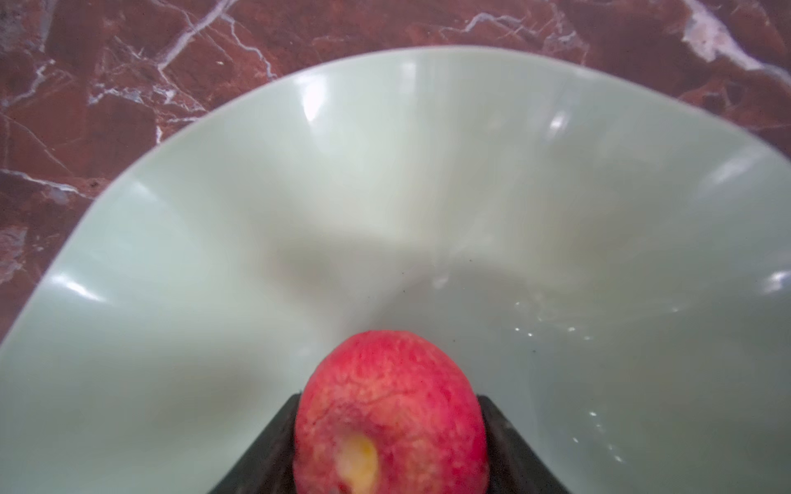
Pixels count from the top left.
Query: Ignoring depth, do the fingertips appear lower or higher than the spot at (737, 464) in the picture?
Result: Higher
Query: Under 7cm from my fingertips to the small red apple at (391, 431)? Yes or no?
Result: Yes
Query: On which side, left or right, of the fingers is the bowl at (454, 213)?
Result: right
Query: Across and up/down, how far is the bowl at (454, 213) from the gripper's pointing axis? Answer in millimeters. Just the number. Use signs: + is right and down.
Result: 26, -54
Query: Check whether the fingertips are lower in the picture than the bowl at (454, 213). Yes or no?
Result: Yes
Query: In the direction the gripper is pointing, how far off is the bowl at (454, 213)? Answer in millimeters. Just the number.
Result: 31
